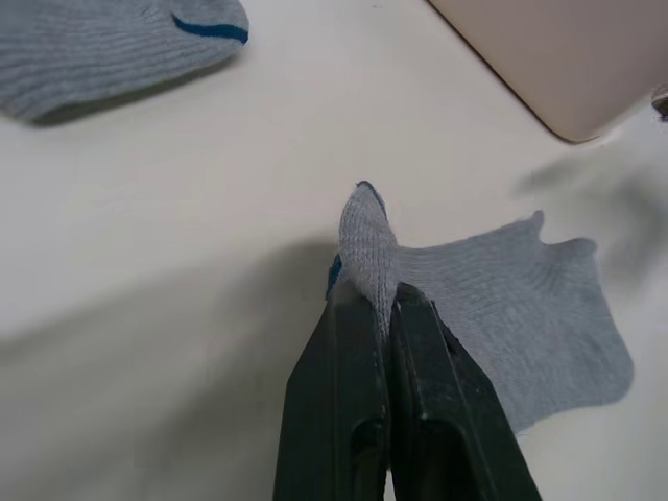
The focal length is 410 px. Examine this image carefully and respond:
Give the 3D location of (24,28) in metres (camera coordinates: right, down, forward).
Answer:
(-0.094, -0.067, 0.125)

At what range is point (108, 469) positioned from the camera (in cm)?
9.7

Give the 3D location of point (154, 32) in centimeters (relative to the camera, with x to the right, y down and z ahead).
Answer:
(-6.8, -8.3, 15.6)

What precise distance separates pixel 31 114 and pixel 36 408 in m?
0.088

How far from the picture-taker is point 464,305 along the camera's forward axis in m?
0.143

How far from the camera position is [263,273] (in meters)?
0.141

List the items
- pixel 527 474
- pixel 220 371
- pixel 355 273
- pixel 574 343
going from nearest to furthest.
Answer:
pixel 527 474, pixel 355 273, pixel 220 371, pixel 574 343

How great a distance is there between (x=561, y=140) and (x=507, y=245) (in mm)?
207

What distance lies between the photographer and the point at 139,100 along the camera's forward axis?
153 mm

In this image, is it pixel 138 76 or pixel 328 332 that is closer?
pixel 328 332

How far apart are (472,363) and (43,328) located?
0.345 feet

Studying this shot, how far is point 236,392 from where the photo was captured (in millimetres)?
117

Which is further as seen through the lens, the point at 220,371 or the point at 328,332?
the point at 220,371

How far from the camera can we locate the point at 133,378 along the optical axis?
109 mm

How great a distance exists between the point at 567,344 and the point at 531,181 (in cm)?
14.0

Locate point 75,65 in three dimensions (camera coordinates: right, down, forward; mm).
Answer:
(-83, -59, 131)

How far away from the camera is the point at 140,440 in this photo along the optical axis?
0.337 ft

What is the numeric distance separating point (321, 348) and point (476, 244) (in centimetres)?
11.8

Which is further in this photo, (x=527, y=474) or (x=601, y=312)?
(x=601, y=312)

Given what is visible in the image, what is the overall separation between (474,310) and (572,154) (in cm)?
25.1

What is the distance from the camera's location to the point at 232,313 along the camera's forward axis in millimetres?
129

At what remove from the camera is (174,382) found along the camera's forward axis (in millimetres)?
112

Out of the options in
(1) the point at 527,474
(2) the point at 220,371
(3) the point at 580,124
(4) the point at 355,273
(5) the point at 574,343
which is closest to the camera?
(1) the point at 527,474
